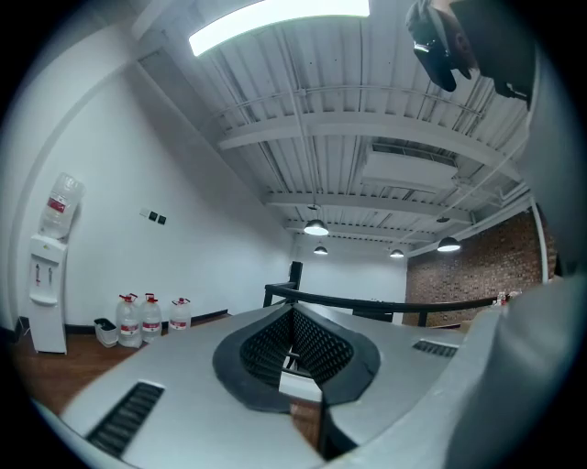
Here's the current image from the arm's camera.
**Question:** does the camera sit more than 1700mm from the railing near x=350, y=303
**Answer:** no

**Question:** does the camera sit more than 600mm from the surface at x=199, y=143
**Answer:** yes

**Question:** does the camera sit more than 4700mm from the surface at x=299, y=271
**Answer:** no

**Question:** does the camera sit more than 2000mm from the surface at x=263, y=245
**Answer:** yes

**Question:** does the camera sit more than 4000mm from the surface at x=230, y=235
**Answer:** no

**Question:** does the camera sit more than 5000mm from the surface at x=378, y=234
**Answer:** no

